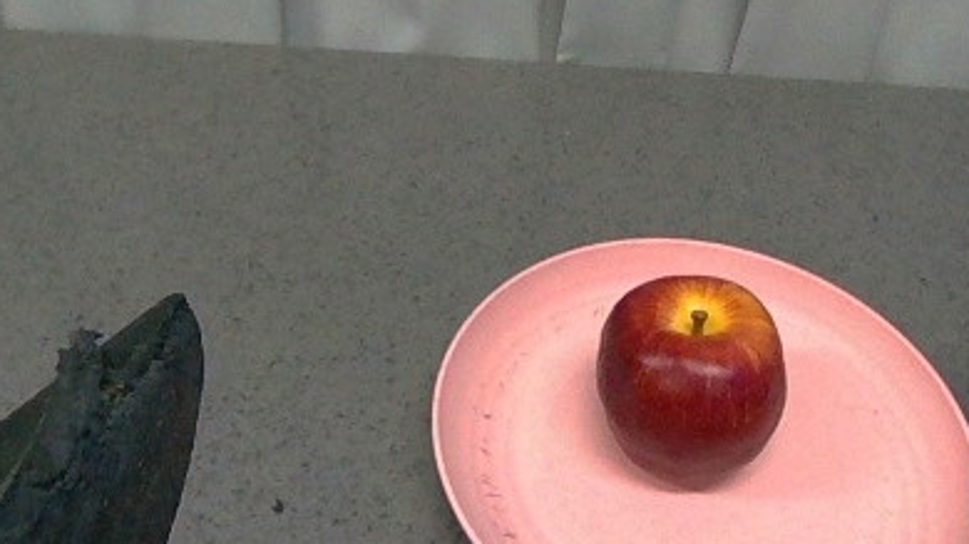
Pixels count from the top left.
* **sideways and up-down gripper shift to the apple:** right 58 millimetres and down 192 millimetres
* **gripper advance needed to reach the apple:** 214 millimetres
